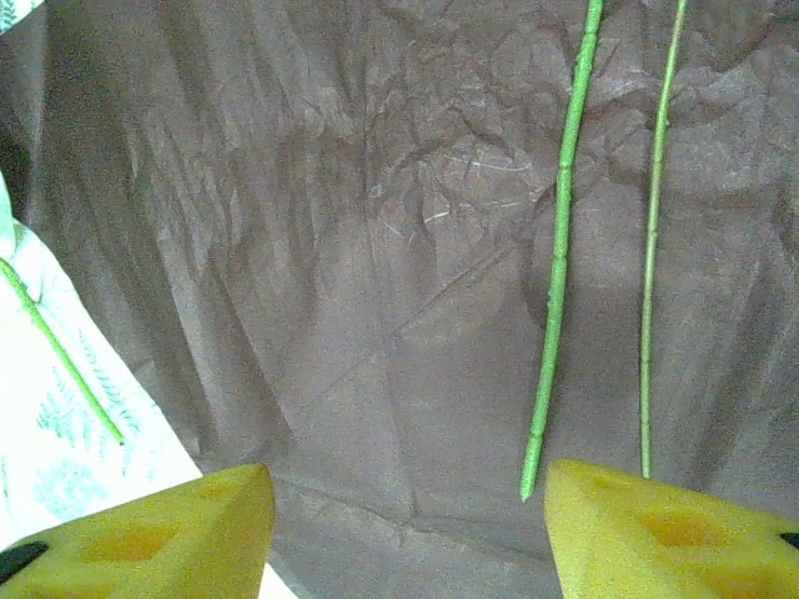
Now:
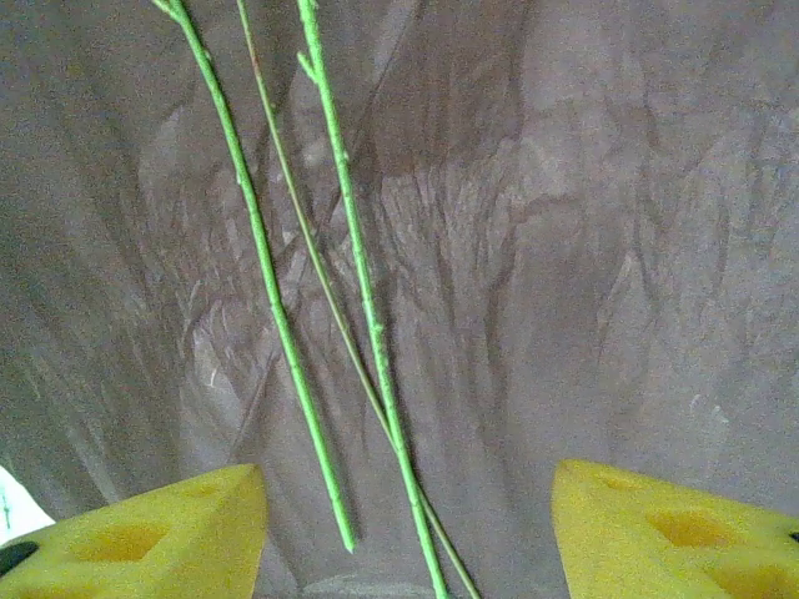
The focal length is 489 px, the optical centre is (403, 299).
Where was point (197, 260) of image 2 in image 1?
[460, 72]
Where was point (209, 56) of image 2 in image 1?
out of view
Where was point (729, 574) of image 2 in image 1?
on the gripper
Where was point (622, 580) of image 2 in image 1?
on the gripper
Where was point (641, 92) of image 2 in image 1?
out of view
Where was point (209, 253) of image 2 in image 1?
[483, 69]
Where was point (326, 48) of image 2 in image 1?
out of view
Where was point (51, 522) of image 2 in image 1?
[93, 332]
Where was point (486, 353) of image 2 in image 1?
out of view
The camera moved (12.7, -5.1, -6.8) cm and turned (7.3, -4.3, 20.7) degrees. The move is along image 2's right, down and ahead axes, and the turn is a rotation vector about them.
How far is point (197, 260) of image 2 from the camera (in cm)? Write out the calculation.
In image 1: (460, 72)
Lens distortion: small
With the camera's turn undone = (460, 72) rotated by (-7.3, 4.3, -20.7) degrees = (423, 130)
Parallax in x = 423 - 197 = 226 px
Pixels from centre = 423 - 403 = 20 px
Depth = (focal length * move right - pixels from centre * move ahead) / parallax = (489 * 12.7 - 20 * (-6.8)) / 226 = (6210.3 - (-136)) / 226 = 6346.3 / 226 = 28.1 cm
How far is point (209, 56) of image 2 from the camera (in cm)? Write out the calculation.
In image 1: out of view, so can't triangulate
Depth ~ 25.5 cm
